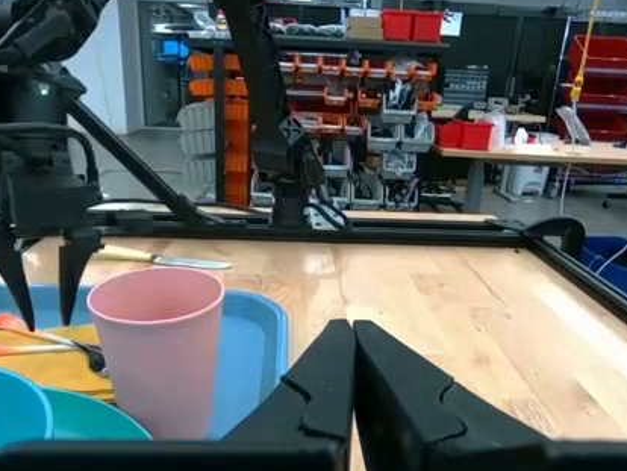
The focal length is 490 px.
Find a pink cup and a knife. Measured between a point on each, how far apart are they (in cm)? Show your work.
Pink cup: at (155, 306), depth ≈ 31.3 cm
Knife: at (118, 252), depth ≈ 61.8 cm
Gap in the image plane ≈ 14.2 cm
Depth gap = 61.8 - 31.3 = 30.5 cm
Straight-line distance = √(gap in the image plane² + depth gap²) = √(14.2² + 30.5²) = 33.6 cm
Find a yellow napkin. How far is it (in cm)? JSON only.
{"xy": [58, 368], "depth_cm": 37.2}
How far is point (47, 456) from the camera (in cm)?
3.5
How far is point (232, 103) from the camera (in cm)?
239.1
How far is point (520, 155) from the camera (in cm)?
204.0
